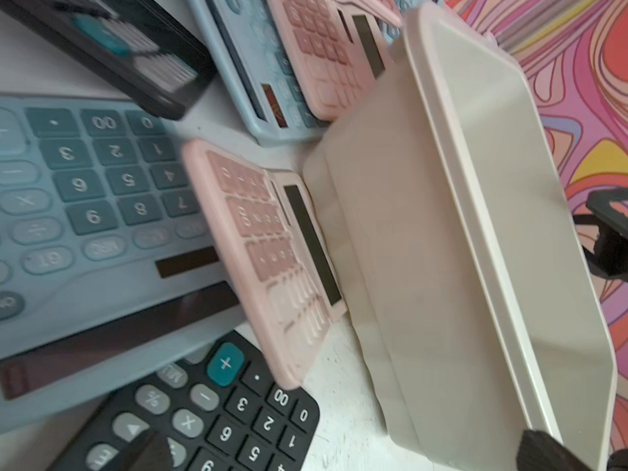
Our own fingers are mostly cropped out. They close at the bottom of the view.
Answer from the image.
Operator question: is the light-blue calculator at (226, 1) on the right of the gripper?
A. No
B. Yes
A

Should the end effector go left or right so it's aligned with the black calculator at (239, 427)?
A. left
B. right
A

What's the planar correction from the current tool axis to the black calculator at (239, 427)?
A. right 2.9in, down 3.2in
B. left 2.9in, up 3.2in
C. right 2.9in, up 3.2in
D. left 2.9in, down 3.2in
D

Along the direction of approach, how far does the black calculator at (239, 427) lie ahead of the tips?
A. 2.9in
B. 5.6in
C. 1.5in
A

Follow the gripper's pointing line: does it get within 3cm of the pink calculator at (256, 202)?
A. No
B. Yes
A

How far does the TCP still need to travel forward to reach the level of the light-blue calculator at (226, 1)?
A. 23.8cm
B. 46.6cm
A

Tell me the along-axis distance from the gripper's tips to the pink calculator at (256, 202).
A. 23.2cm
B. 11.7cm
B

